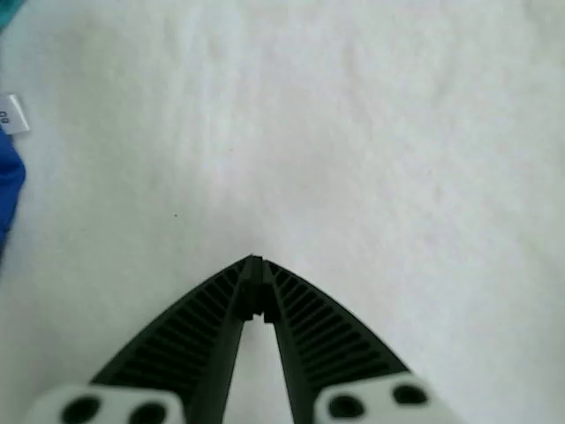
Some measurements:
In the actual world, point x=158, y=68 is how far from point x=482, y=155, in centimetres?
Around 11.5 centimetres, point to point.
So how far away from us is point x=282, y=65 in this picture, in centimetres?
Approximately 13.8 centimetres.
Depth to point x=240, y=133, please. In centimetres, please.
I'd say 14.0 centimetres.
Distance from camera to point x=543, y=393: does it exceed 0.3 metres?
no
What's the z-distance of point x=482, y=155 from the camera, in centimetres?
12.8 centimetres, roughly.
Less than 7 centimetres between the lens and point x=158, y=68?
no
